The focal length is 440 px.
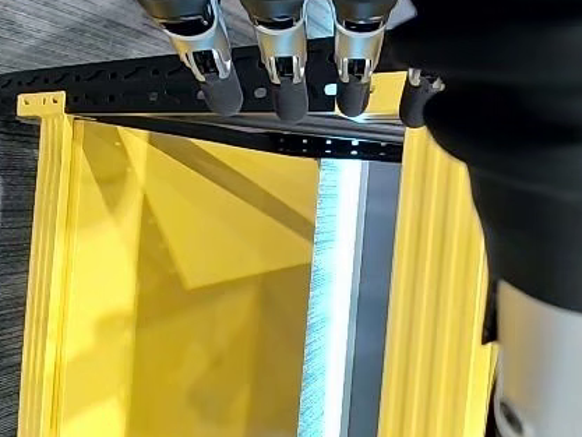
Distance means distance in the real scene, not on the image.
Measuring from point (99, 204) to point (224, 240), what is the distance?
175 millimetres

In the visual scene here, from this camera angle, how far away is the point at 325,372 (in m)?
1.033

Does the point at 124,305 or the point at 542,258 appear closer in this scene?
the point at 542,258

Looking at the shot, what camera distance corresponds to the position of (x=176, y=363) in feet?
1.724

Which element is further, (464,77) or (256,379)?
(256,379)

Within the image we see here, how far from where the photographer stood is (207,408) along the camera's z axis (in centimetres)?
57.9

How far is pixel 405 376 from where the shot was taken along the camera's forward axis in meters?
0.221

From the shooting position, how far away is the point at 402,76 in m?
0.212

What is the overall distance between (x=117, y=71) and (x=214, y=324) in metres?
0.338

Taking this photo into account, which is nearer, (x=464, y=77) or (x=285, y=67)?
(x=464, y=77)

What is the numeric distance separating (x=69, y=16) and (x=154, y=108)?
347mm

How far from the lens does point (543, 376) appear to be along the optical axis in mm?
68

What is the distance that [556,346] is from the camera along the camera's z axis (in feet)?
0.211

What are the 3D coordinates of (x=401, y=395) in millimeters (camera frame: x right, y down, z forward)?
(56, 90, 223)

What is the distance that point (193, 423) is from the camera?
1.848 ft

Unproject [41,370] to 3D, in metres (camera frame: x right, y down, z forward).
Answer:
(-0.221, 0.135, 0.405)

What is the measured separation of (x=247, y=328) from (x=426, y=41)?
0.598m
